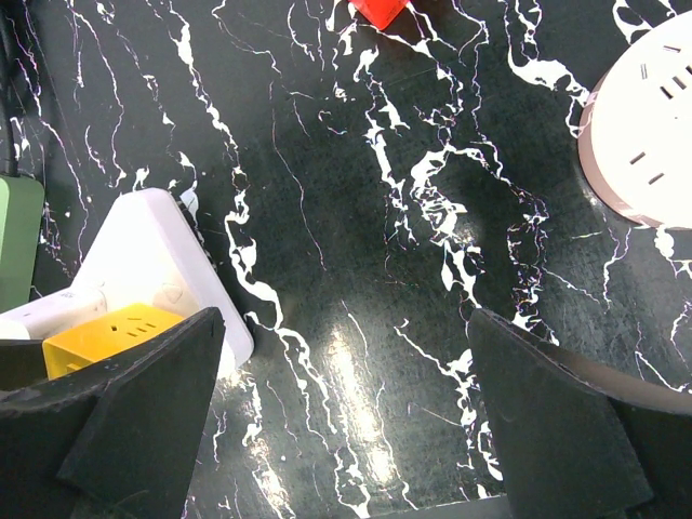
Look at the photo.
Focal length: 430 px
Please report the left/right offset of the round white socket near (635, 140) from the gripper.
right by 138 mm

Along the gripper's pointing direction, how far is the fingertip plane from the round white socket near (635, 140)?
92 mm

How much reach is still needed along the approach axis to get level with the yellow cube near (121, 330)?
42 mm

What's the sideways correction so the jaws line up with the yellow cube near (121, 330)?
left by 126 mm

